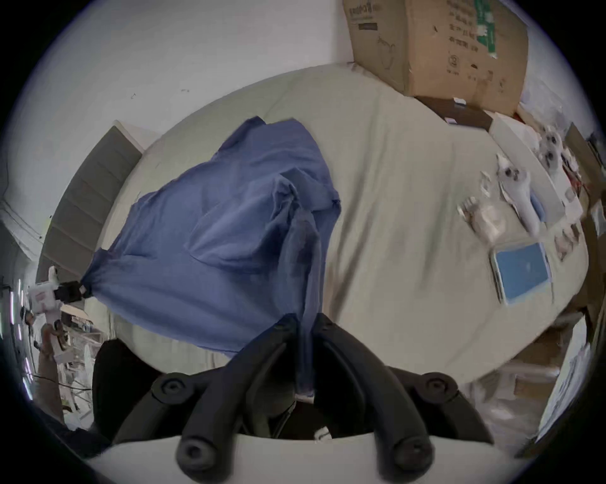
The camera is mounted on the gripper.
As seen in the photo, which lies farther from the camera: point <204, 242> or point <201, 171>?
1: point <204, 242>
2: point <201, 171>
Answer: 2: point <201, 171>
